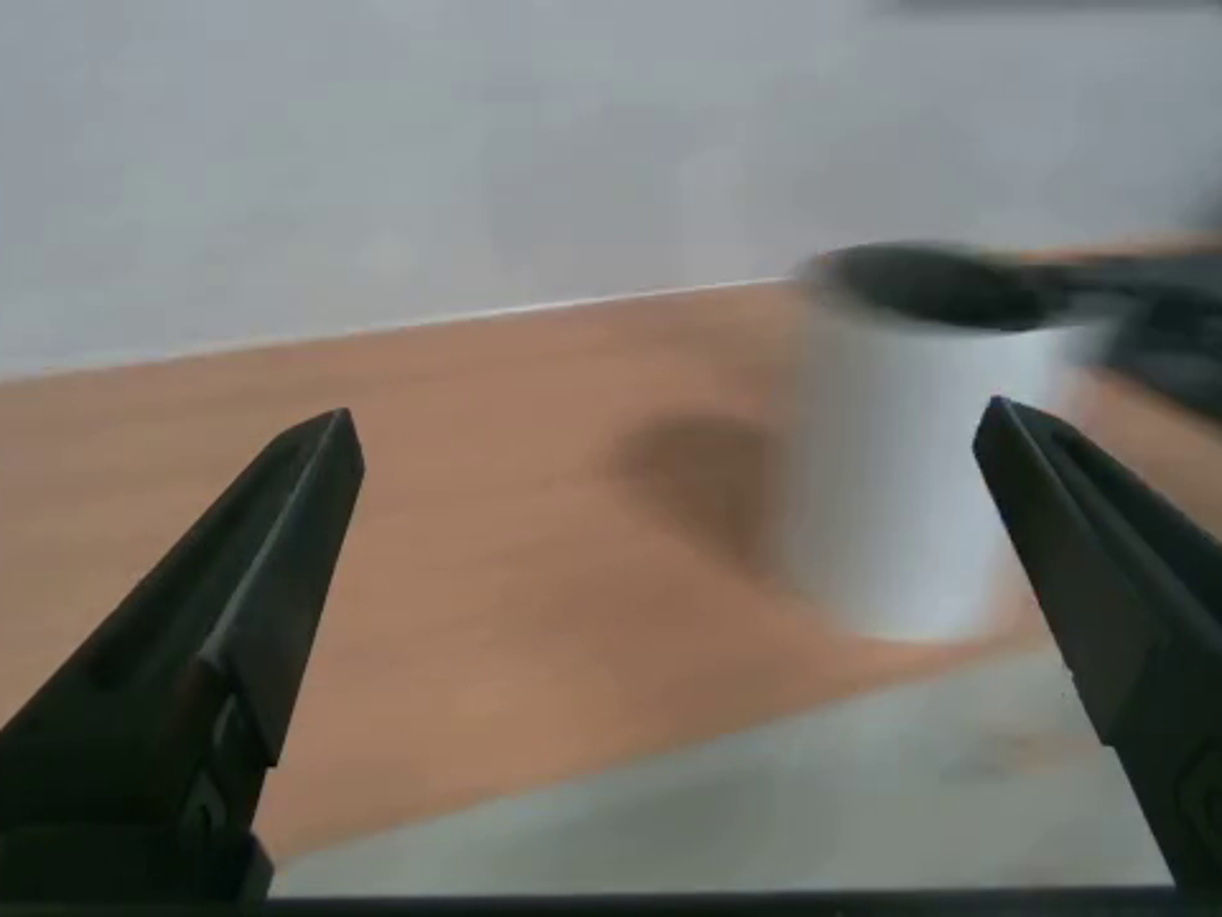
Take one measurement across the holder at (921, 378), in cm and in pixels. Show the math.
Real size: about 22.1 cm
Endpoints: (825, 605), (976, 252)
Size in pixels = sqrt((976 - 825)^2 + (605 - 252)^2) = 384 px
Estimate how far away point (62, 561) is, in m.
0.547
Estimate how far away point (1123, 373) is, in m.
0.824
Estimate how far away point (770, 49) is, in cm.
87.6
